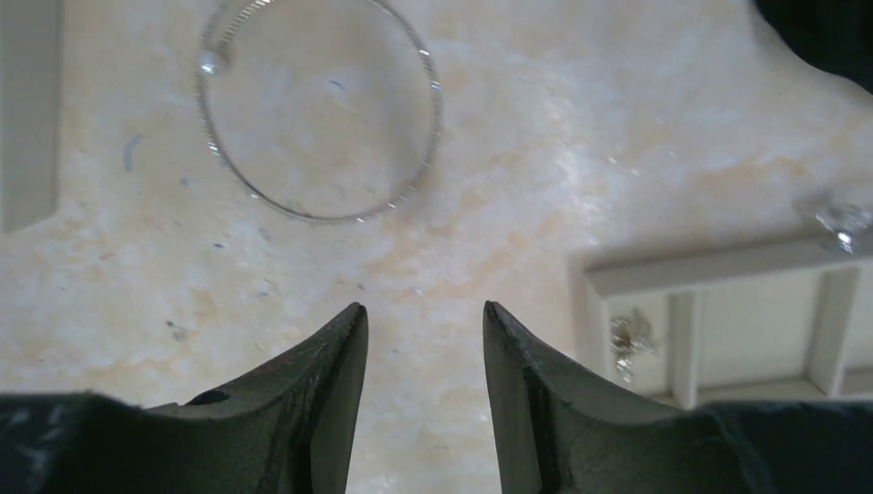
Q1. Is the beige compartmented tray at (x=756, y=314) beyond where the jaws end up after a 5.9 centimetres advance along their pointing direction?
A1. No.

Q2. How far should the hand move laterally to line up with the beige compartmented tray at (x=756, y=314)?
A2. Around 174 millimetres right.

